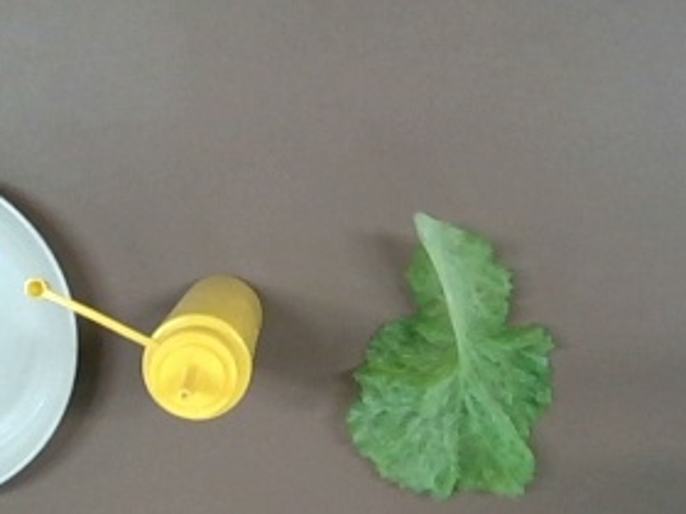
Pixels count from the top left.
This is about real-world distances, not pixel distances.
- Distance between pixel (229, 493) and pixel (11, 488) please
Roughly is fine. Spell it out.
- Thirteen centimetres
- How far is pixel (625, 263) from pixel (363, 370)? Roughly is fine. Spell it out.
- Sixteen centimetres
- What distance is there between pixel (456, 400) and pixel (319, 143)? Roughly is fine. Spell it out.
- Sixteen centimetres
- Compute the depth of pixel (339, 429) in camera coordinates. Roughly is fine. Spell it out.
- Fifty-six centimetres
